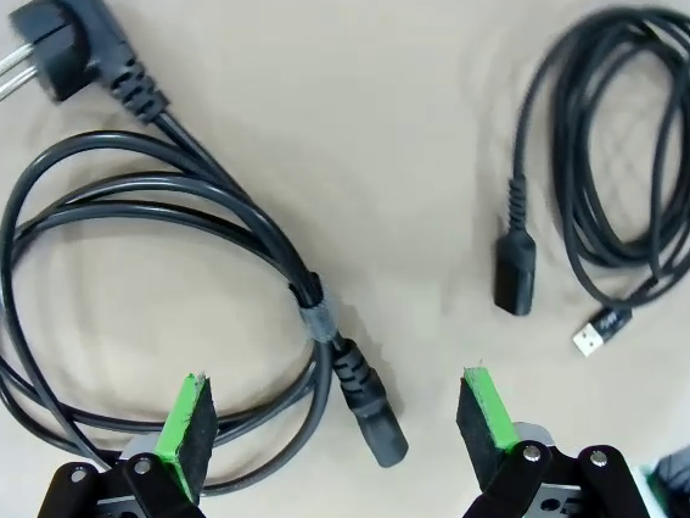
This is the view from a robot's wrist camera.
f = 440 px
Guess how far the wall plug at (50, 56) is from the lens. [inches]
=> 3.8 in
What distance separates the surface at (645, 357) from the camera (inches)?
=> 8.7 in
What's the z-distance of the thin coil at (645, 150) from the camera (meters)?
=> 0.174 m
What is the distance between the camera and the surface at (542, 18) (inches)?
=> 5.7 in
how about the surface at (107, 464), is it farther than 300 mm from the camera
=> nope
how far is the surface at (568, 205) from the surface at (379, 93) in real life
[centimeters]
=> 8.5 cm
